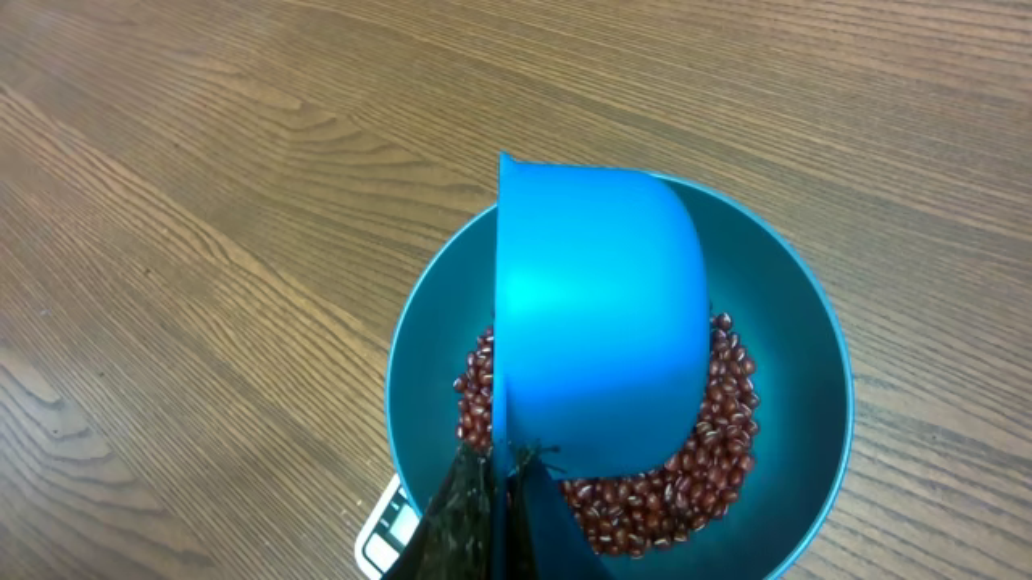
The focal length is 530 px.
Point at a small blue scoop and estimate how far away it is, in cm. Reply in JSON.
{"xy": [600, 282], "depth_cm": 10.6}
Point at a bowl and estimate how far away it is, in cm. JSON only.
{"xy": [761, 281], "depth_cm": 20.9}
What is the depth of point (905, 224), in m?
0.279
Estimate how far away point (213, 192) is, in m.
0.410
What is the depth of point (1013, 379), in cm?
24.5
